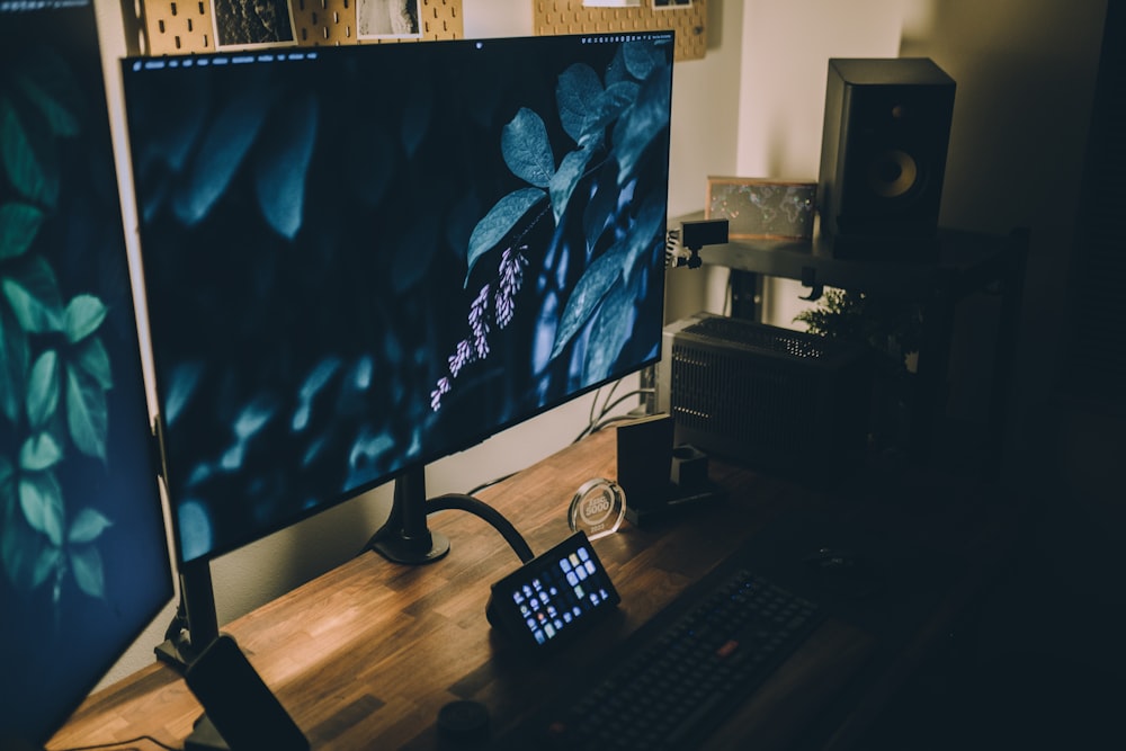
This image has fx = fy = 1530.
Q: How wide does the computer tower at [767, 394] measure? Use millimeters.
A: About 182 mm.
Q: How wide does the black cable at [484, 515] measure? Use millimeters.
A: About 17 mm.
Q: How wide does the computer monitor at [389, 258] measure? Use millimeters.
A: About 595 mm.
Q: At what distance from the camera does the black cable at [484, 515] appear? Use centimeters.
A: I'd estimate 176.6 cm.
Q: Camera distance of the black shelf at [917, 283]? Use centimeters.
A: Roughly 203.0 cm from the viewpoint.
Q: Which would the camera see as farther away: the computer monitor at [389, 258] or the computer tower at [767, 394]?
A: The computer tower, it's more distant.
